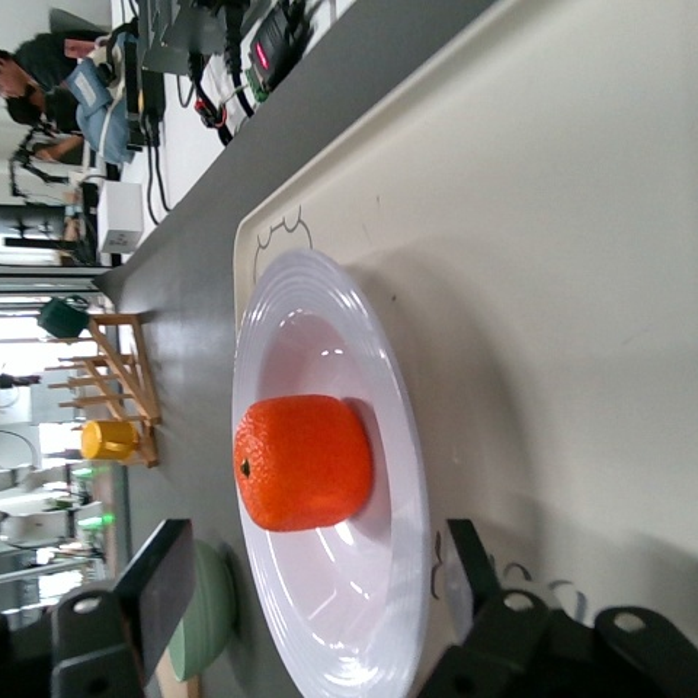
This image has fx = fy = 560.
**Question:** Could a parallel gripper set to 40 millimetres close around the orange seen at 301,454?
**Answer:** no

**Question:** Which one is deeper in the image, the orange seen at 301,454 or the green bowl seen at 204,628?
**Answer:** the green bowl

